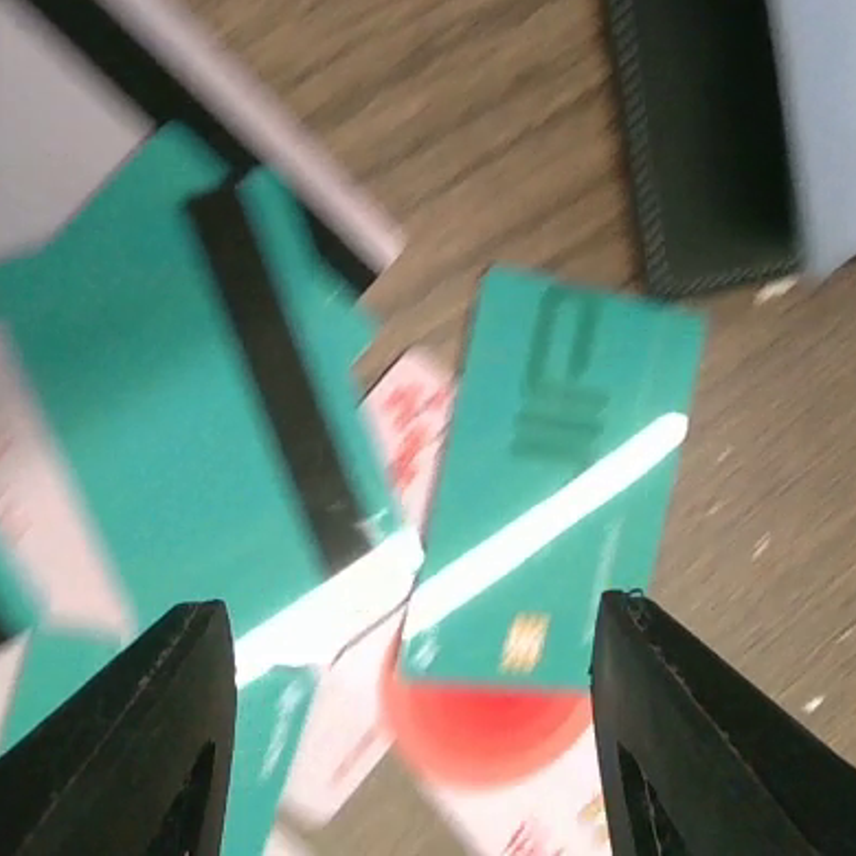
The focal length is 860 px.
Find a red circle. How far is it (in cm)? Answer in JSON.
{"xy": [468, 736], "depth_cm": 18.2}
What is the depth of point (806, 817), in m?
0.052
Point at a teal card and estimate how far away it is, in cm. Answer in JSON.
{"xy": [569, 418], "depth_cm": 18.0}
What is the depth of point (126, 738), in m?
0.065
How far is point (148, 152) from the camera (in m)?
0.149
